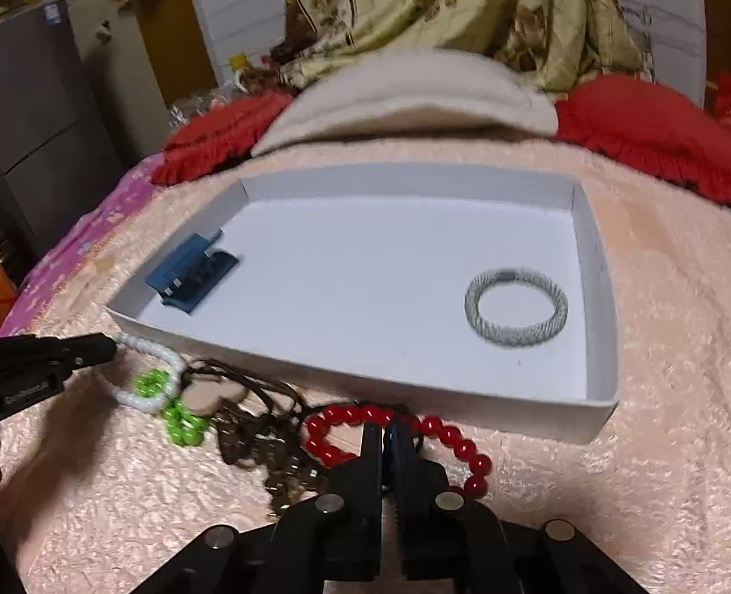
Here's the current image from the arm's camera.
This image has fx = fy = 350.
[request] Find the depth of point (459, 563). Roughly is fine. Use a full sentence.
[reply] In this image, the depth of point (459, 563) is roughly 6 cm.
[request] which of point (337, 344) and point (224, 156) does the camera see from farther away
Use a full sentence.
[reply] Between point (224, 156) and point (337, 344), the one that lies farther from the camera is point (224, 156).
[request] Is point (341, 396) or is point (261, 145) the farther one from the camera? Use a full sentence.
[reply] Comparing how far point (341, 396) and point (261, 145) are from the camera, the farther is point (261, 145).
